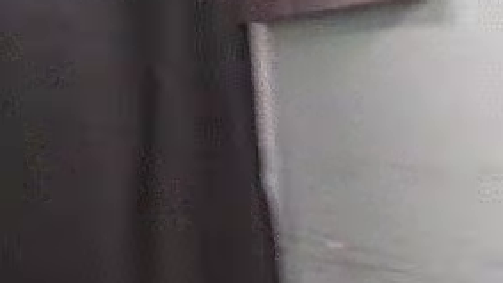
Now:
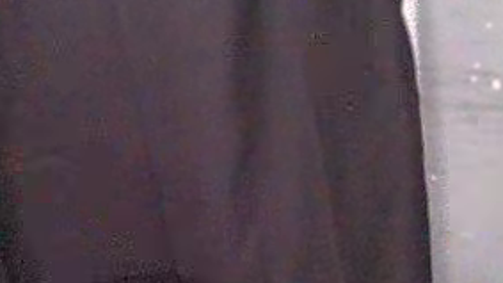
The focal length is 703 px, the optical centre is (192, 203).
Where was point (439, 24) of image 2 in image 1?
[294, 194]
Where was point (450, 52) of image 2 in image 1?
[303, 216]
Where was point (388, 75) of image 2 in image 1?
[255, 233]
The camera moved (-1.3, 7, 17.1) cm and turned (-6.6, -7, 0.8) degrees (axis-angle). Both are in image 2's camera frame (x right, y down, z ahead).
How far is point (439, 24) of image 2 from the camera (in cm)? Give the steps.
Match in image 1: (294, 194)
Lens distortion: small
Corrected for the turn = (294, 194) rotated by (6.6, 7, -0.8) degrees = (384, 109)
Disparity in y = 109 − 24 = 85 px
Pixels from centre = 109 − 203 = -94 px
Depth = (focal length × move down − pixels from centre × move ahead) ÷ disparity = (703 × 7 − (-94) × 17.1) ÷ 85 = (4921 − (-1607.4)) ÷ 85 = 6528.4 ÷ 85 = 76.8 cm
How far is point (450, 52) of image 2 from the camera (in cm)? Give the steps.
Match in image 1: (303, 216)
Lens distortion: small
Corrected for the turn = (303, 216) rotated by (6.6, 7, -0.8) degrees = (394, 132)
Disparity in y = 132 − 52 = 80 px
Pixels from centre = 132 − 203 = -71 px
Depth = (focal length × move down − pixels from centre × move ahead) ÷ disparity = (703 × 7 − (-71) × 17.1) ÷ 80 = (4921 − (-1214.1)) ÷ 80 = 6135.1 ÷ 80 = 76.7 cm
